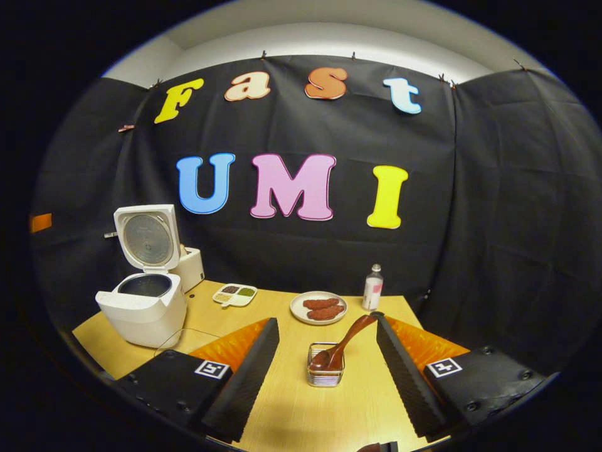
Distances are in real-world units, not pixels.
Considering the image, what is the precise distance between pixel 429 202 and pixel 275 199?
0.70 meters

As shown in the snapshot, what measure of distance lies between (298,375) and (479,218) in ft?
3.02

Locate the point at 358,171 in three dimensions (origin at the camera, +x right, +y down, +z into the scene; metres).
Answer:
(0.238, -0.264, 0.803)

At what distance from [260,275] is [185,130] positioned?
959mm

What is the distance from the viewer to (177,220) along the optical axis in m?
0.92

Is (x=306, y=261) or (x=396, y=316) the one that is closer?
(x=396, y=316)

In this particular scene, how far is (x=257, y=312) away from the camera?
638mm

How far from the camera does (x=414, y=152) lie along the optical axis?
763 millimetres

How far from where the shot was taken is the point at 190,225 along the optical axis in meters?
0.92

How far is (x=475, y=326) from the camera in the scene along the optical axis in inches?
18.88

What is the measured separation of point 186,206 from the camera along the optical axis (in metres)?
0.90

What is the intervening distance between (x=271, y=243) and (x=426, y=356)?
841mm

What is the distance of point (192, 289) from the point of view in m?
0.77

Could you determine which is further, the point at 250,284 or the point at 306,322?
the point at 250,284

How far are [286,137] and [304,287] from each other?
2.545 ft

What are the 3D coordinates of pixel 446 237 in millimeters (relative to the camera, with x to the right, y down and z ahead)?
(701, 62, 787)

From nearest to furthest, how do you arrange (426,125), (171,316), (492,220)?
(171,316) → (492,220) → (426,125)

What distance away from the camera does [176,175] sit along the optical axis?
876 millimetres

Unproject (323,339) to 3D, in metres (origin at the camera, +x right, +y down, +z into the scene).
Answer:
(0.054, 0.365, 0.486)

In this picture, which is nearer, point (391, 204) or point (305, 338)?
point (305, 338)

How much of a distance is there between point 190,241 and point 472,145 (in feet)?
4.98

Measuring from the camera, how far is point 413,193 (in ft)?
2.58

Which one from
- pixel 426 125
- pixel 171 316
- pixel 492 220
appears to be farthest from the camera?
pixel 426 125
